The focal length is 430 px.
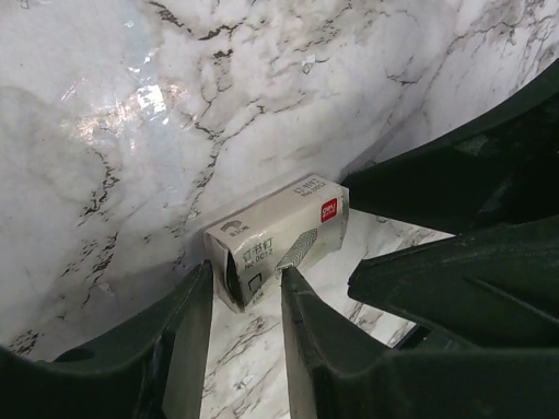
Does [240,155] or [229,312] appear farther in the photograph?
[229,312]

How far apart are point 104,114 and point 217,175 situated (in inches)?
1.69

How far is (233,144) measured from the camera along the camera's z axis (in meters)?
0.143

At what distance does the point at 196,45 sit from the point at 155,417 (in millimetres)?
97

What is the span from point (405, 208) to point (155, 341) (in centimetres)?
14.0

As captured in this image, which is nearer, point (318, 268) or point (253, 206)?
point (253, 206)

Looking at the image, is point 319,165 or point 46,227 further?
point 319,165

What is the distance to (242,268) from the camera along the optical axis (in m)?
0.141

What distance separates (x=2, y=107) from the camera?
94 mm

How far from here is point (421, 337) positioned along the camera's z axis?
34.1cm

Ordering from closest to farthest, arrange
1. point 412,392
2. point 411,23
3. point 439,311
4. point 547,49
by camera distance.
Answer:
point 412,392 < point 439,311 < point 411,23 < point 547,49

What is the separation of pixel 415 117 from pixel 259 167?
0.100m

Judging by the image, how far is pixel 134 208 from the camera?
126 millimetres

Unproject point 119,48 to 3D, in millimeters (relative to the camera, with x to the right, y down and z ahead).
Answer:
(-40, -41, 107)

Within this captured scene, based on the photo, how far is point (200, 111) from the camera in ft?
0.426

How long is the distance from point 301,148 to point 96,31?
0.085 metres

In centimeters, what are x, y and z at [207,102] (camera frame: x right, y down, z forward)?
(-2.2, -3.3, 13.1)

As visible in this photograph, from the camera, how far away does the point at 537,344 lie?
5.49 inches

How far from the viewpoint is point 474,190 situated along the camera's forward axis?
0.179 m

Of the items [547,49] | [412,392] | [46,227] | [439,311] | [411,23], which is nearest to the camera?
[412,392]

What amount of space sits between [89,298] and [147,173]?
0.136ft

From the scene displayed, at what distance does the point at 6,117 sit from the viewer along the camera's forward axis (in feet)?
0.313

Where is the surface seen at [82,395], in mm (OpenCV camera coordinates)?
(-21, 20, 45)
